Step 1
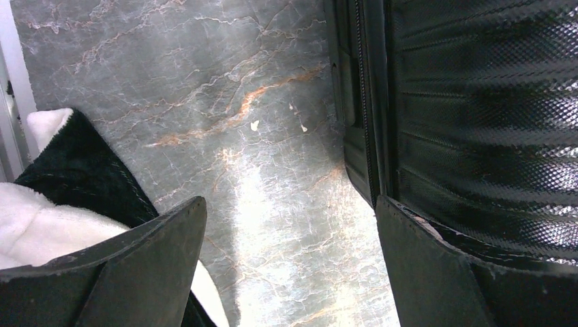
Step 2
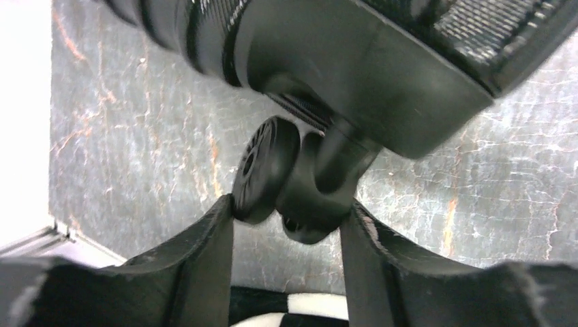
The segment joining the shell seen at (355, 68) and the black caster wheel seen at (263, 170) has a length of 5.4 cm.
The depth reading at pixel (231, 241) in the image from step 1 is 31.0 cm.
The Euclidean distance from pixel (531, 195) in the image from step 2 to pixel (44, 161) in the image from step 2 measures 63.8 cm.
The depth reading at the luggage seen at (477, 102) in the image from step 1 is 11.0 cm.
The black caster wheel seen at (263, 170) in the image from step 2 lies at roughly 11.5 cm from the camera.
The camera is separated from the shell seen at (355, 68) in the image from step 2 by 8.0 cm.
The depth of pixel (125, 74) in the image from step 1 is 25.2 cm.
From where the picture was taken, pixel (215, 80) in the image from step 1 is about 26.5 cm away.
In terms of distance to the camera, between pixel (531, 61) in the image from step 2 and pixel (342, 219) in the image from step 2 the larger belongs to pixel (342, 219) in the image from step 2.
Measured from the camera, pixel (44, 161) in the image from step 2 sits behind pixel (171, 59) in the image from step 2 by 11.7 cm.
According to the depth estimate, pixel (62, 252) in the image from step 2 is 52.5 cm from the camera.
